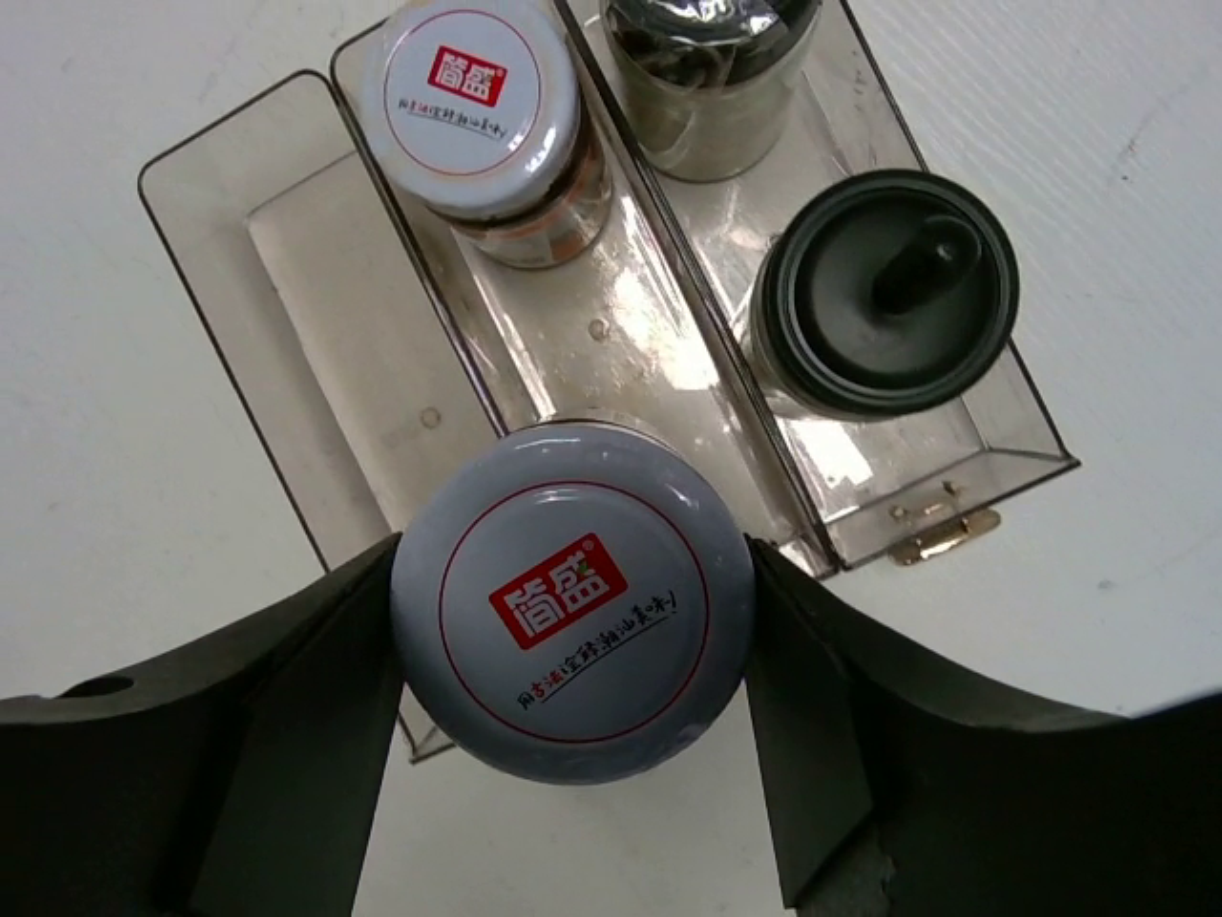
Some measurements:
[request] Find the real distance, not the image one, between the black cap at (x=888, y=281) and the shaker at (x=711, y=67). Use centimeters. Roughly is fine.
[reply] 8cm
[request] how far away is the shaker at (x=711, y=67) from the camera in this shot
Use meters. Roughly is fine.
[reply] 0.19m
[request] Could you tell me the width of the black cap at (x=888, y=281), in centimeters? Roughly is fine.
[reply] 6cm
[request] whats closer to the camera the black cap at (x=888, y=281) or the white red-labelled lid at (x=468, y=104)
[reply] the black cap
